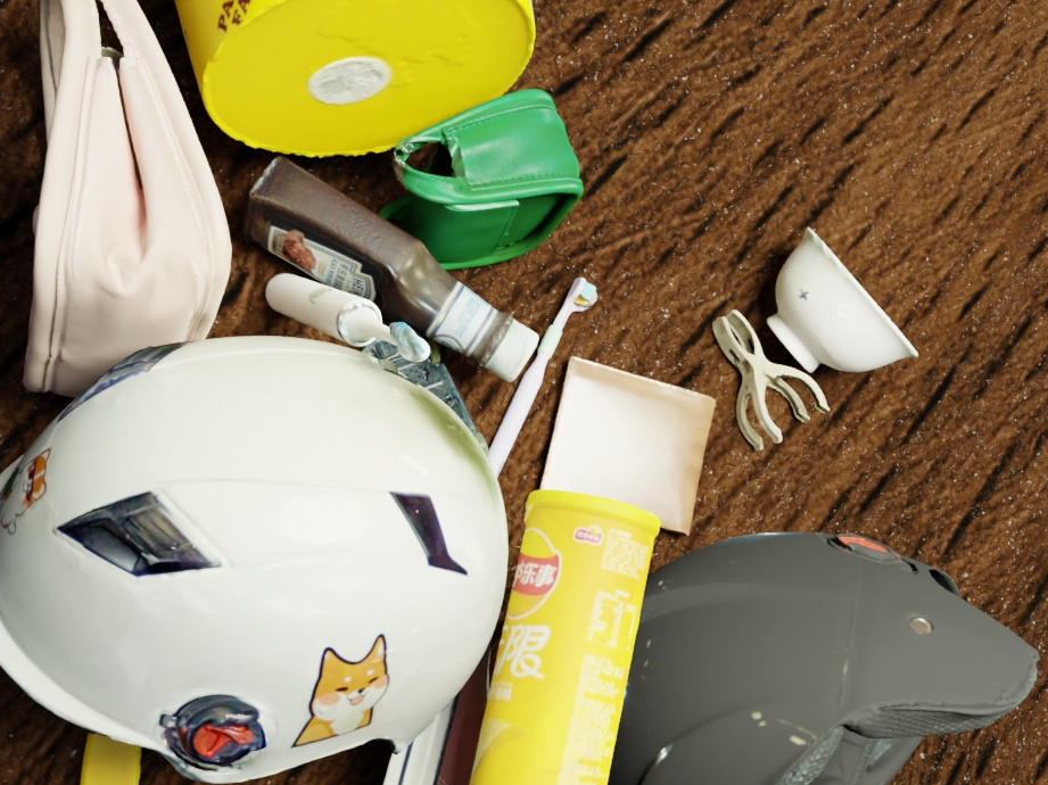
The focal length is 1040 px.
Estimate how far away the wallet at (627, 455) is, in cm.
72.4
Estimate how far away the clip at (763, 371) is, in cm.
75.7
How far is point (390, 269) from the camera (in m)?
0.628
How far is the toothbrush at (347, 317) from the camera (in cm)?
57.5
